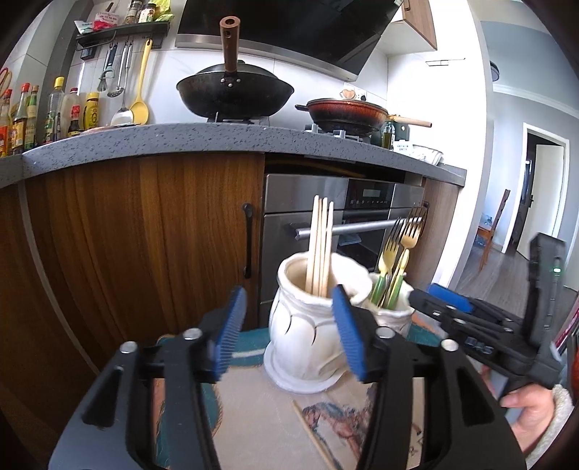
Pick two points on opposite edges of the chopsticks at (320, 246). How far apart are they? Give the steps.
Actual size: about 2.3 cm
Edge pixels: (309, 245), (331, 247)
Size in the image = sqrt((331 - 309)^2 + (247 - 245)^2) = 22 px
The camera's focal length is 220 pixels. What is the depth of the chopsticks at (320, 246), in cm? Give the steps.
Distance = focal length * actual size / size in the image = 220 * 2.3 / 22 = 23.0 cm
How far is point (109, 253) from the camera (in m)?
0.297
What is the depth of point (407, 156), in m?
0.521
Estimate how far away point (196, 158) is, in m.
0.322
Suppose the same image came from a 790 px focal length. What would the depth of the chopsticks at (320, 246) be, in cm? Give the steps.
Distance = focal length * actual size / size in the image = 790 * 2.3 / 22 = 82.6 cm
